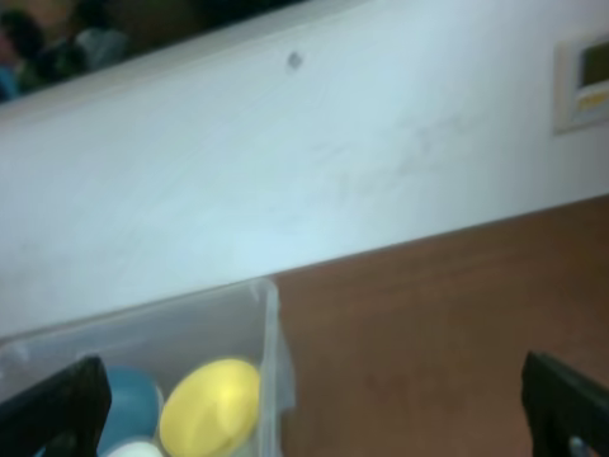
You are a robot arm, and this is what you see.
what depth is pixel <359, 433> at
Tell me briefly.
The camera is 43.8 centimetres from pixel <359, 433>.
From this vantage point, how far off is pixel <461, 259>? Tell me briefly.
Estimated at 61.5 centimetres.
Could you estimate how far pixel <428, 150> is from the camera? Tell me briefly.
I'd say 61.8 centimetres.
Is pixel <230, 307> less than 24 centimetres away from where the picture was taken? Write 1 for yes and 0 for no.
0
